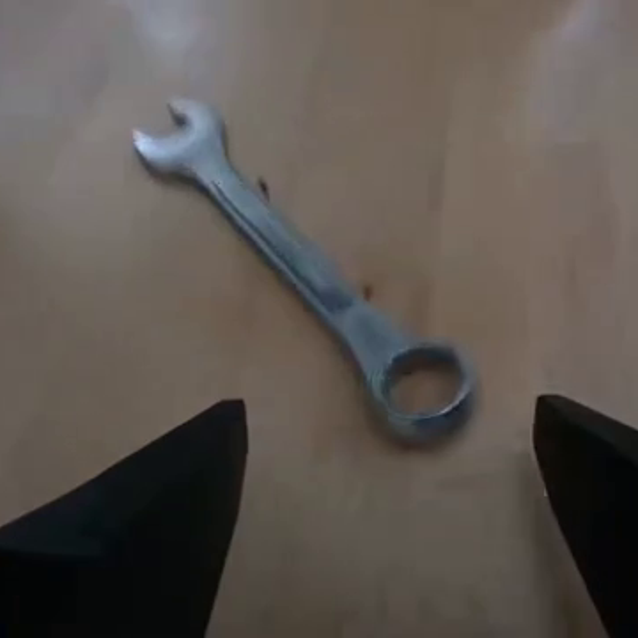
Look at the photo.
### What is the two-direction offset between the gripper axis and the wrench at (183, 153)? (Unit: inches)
left: 2.3, up: 1.8

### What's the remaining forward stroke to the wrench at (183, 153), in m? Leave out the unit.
0.091

